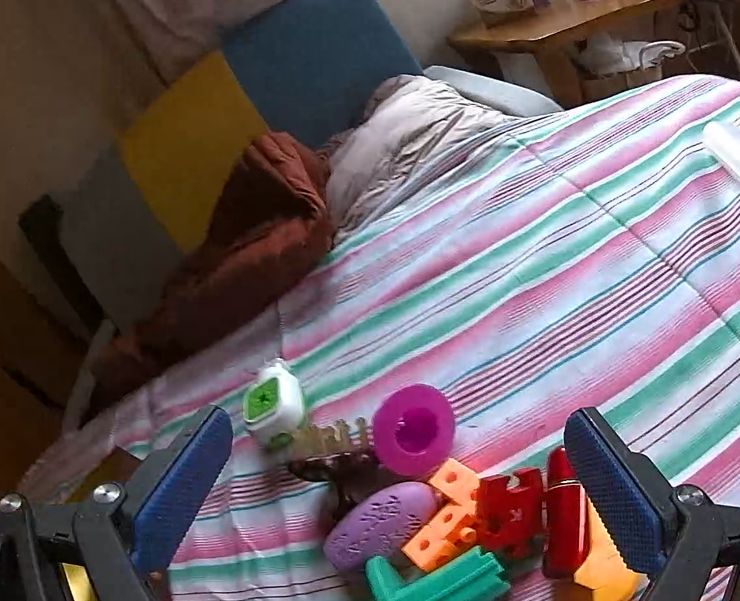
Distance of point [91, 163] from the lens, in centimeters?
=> 101.3 centimeters
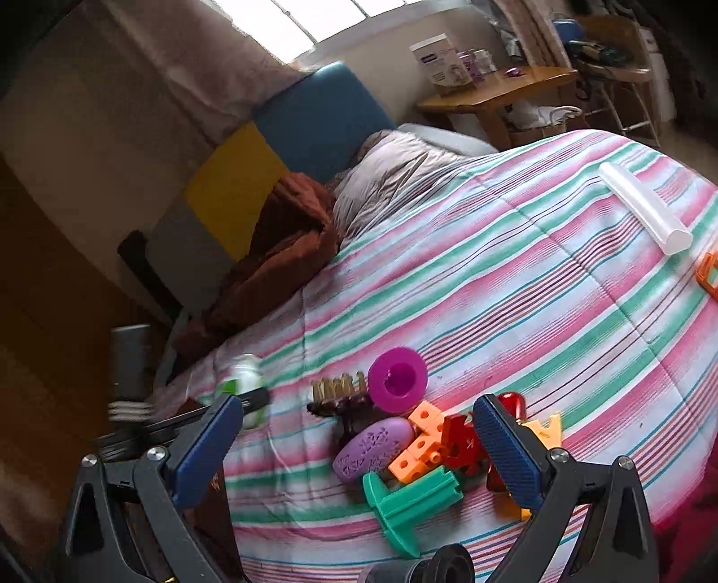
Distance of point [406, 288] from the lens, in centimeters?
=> 32.0 centimeters
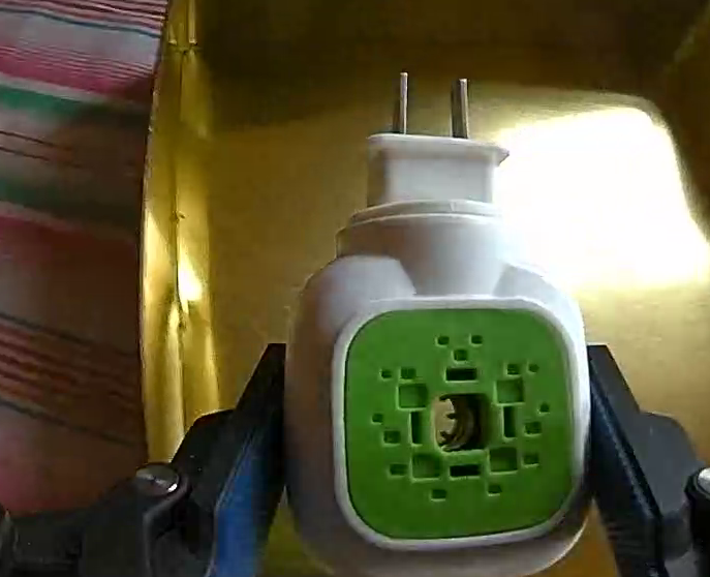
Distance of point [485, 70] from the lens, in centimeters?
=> 28.9 centimeters
